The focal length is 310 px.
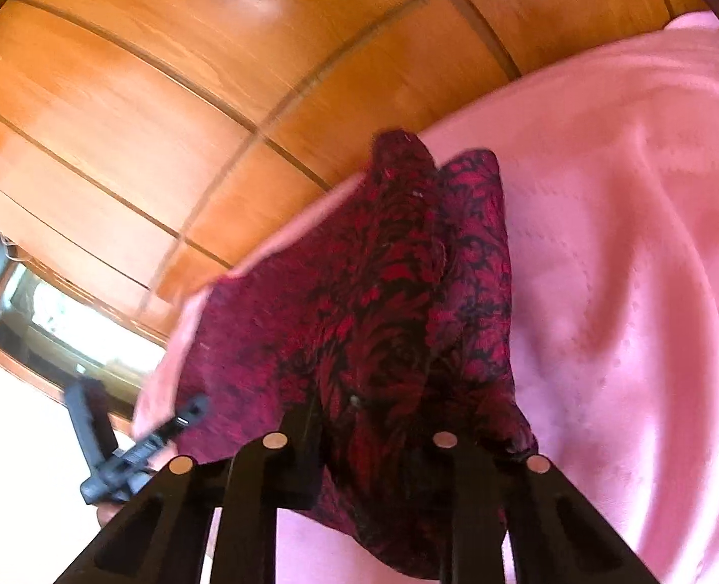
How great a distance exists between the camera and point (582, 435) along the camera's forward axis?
4.57 inches

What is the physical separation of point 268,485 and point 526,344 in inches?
6.30

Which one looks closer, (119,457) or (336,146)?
(119,457)

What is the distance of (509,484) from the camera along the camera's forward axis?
0.064 m

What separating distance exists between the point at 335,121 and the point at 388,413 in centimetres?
48.7

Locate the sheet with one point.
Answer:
(631,271)

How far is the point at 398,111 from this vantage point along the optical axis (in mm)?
433

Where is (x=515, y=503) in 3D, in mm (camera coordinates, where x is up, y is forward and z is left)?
(-54, 60, -41)

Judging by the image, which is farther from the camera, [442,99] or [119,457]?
[442,99]

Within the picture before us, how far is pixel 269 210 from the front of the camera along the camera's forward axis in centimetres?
62.1

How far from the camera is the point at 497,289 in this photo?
13.6 cm

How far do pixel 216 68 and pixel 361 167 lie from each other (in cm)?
31.3

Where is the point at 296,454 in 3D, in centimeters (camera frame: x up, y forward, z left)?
(-4.5, 7.8, 1.7)

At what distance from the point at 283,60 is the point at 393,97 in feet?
0.588

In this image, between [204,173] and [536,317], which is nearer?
[536,317]

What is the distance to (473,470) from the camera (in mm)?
63

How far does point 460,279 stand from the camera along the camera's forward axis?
141 mm

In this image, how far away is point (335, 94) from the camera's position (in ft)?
1.360
